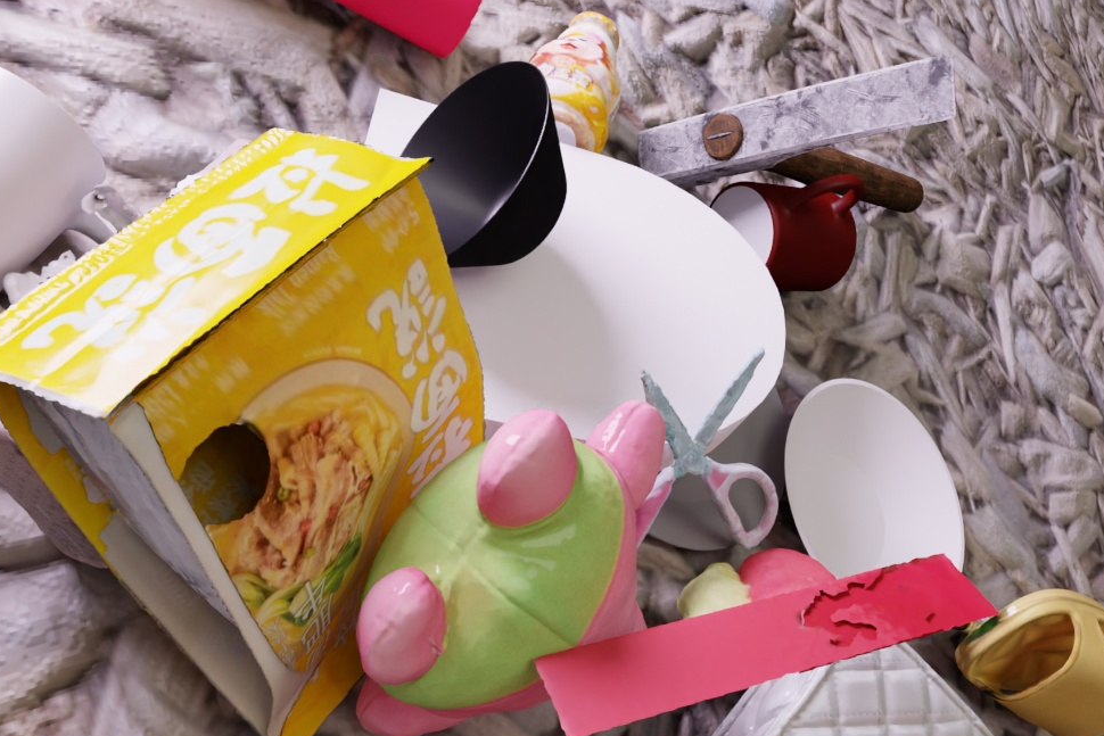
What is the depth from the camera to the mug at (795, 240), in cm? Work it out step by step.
Edge pixels: (712, 200), (859, 200)
Real span across the view ≈ 10.2 cm
Apparent span = 859 - 712 = 147 px
Focal length ≈ 1040 px
Distance from the camera = focal length · real span / apparent span = 1040 · 10.2 / 147 = 72.2 cm
